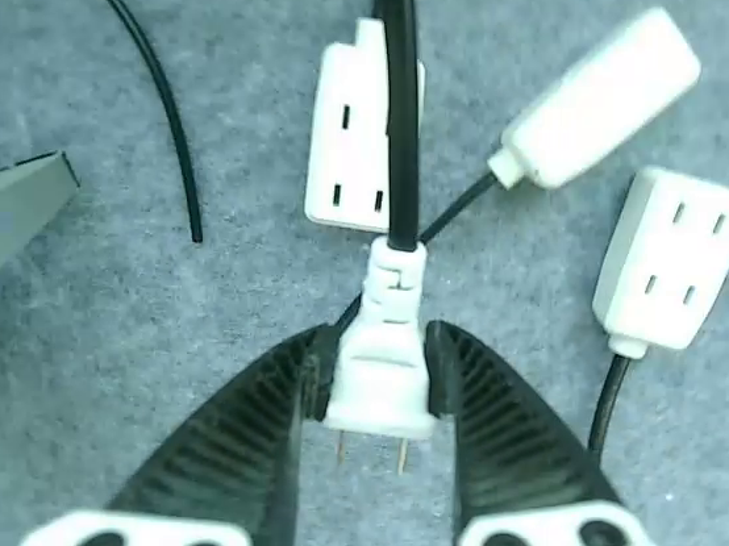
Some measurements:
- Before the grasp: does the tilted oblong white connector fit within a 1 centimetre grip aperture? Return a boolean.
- false
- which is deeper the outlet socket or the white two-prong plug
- the outlet socket
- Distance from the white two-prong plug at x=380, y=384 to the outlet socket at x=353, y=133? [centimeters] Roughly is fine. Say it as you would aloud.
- seven centimetres
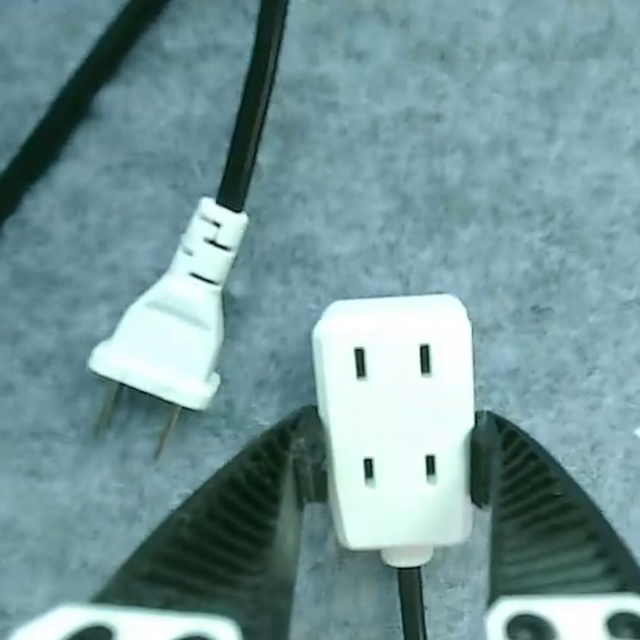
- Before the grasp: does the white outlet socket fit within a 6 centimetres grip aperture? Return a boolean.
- true
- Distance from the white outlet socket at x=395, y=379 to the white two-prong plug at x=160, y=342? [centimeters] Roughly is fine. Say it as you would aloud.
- four centimetres
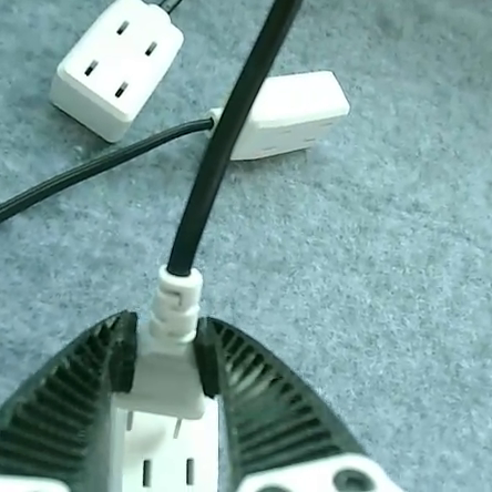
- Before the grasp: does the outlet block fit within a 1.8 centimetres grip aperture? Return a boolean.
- false
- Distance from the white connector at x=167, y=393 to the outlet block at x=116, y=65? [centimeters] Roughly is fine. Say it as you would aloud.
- eleven centimetres
